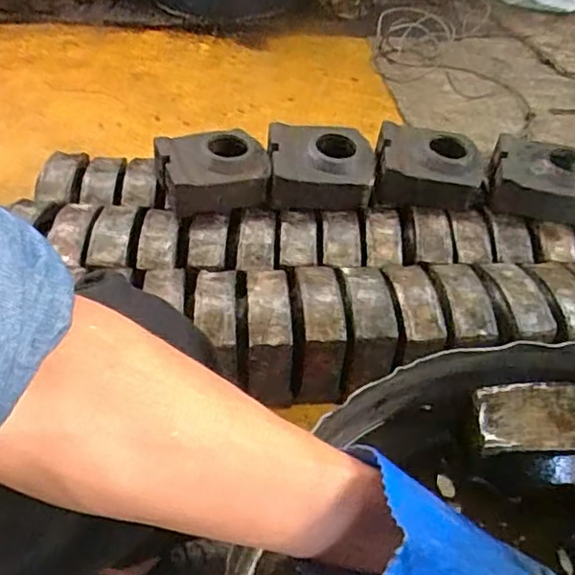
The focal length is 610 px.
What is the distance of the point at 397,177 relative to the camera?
1.110m

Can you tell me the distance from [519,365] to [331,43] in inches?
69.78

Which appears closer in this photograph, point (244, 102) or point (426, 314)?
point (426, 314)

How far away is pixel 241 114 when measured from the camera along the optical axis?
69.78 inches

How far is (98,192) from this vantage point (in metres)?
1.165

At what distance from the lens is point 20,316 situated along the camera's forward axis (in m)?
0.262

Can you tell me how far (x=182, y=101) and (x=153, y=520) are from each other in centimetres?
166.2

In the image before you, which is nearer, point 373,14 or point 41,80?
point 41,80

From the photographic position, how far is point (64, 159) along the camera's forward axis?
1.185m

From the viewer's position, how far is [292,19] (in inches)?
90.44

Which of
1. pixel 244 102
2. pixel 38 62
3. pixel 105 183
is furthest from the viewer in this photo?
pixel 38 62

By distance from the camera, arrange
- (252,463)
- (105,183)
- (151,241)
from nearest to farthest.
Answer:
(252,463)
(151,241)
(105,183)

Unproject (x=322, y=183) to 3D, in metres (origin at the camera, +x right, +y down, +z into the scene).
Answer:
(0.062, -0.184, 1.076)

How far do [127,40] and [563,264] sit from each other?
1.595 meters

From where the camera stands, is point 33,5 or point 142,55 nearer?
point 142,55

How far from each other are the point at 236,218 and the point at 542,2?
197.9 cm

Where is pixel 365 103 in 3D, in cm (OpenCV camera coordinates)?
(24.1, -56.7, 187.7)

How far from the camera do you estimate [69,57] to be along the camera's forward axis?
202.2cm

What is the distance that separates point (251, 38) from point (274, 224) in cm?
135.4

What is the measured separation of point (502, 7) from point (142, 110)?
157.2 cm

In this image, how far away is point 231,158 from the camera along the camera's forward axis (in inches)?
42.46

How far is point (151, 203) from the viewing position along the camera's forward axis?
44.28 inches

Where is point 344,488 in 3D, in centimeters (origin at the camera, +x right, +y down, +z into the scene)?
(3.1, 10.9, 32.9)
